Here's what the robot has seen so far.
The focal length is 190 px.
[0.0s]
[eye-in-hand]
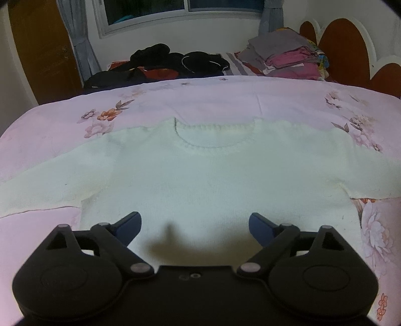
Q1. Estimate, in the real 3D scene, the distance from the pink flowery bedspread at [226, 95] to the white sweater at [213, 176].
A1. ~22.6 cm

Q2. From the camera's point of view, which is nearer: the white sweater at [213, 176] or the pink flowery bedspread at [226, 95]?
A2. The white sweater is nearer.

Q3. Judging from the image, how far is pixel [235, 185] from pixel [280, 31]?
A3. Somewhere around 171.5 cm.

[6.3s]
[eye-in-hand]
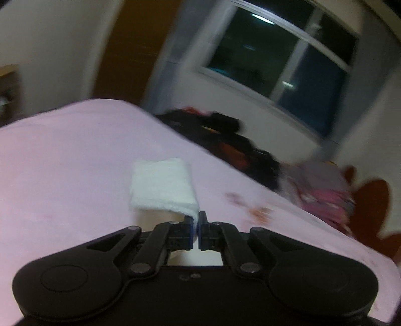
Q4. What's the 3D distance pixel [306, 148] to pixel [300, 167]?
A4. About 31.4 cm, straight-line.

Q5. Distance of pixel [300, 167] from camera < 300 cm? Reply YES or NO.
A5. YES

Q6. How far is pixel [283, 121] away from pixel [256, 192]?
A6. Somewhere around 157.0 cm.

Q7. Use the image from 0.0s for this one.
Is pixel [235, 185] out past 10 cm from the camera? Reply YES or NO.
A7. YES

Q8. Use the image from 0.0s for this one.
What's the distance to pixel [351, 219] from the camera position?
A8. That's 17.8 cm.

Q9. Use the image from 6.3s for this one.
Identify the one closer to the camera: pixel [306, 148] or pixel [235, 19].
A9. Going with pixel [235, 19].

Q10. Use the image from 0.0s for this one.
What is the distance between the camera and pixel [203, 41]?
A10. It's roughly 150.3 cm from the lens.

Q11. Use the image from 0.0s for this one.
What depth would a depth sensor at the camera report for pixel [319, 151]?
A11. Its depth is about 26.0 cm.

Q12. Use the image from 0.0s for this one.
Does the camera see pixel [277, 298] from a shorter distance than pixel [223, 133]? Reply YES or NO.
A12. YES

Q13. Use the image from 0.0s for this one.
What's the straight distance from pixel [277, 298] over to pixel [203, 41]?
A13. It's about 194.4 cm.

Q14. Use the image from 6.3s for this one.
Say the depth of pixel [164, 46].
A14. Somewhere near 163.1 cm.

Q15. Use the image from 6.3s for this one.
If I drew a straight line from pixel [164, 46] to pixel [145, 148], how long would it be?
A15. Close to 174.5 cm.

